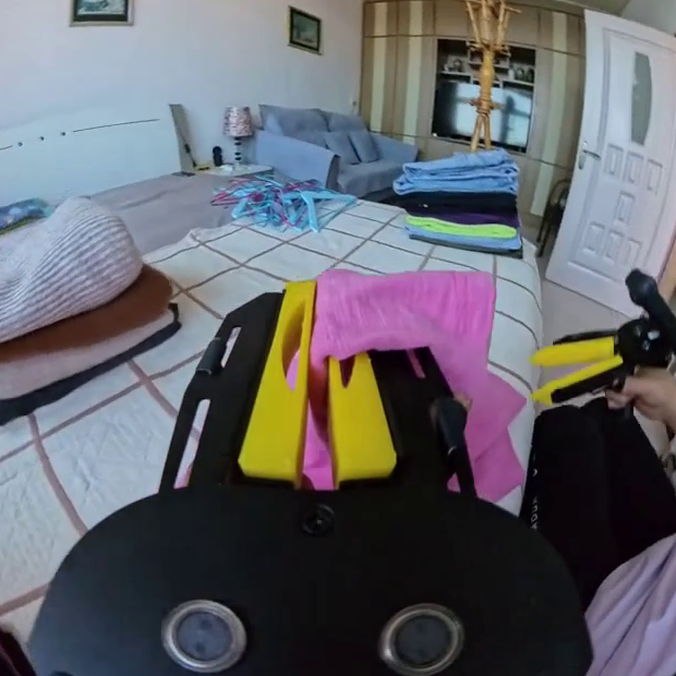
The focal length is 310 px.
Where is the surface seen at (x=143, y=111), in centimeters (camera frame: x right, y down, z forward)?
(-155.5, -177.9, 167.7)

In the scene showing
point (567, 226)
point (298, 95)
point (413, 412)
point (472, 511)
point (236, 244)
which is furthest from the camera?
point (298, 95)

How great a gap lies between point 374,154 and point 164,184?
307.1cm

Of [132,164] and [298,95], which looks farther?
[298,95]

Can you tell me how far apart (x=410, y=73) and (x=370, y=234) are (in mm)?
4325

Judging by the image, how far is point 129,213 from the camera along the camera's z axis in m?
1.192

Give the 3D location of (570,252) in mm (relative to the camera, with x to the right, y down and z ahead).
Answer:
(2124, -665, 2251)

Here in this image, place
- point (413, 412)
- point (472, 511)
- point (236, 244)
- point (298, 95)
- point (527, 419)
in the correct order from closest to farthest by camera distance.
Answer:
point (472, 511) → point (413, 412) → point (527, 419) → point (236, 244) → point (298, 95)

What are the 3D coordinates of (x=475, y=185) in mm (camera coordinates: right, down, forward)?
(493, -503, 919)

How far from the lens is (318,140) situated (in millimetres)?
2960

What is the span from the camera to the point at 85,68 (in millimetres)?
1113

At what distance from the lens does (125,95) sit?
4.892ft

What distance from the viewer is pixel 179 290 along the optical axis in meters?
0.693

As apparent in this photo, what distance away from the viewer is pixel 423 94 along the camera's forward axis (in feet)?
11.556

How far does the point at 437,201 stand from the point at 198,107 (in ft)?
8.221

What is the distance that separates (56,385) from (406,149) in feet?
15.271

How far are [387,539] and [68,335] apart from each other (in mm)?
530

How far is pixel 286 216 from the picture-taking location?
3.748 ft

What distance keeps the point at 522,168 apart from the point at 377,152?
2095mm

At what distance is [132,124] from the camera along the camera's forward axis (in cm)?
164.4

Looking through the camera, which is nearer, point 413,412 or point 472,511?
point 472,511

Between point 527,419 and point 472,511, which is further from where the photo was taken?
point 527,419

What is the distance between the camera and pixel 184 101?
1.922 metres
